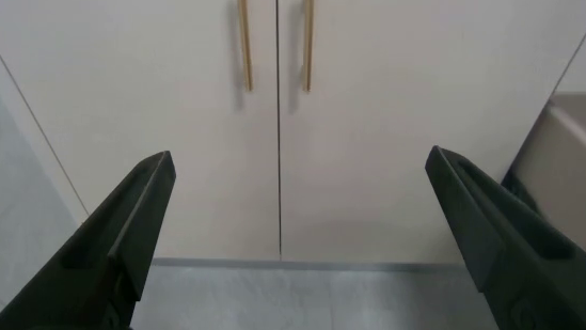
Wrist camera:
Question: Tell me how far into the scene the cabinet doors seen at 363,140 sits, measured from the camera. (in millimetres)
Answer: 573 mm

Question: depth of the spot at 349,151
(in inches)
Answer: 23.1 in

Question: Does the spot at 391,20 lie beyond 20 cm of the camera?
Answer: yes

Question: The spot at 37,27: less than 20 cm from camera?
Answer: no

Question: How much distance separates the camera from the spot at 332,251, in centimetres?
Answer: 76.7 cm

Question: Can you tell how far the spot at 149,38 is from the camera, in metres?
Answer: 0.451 m

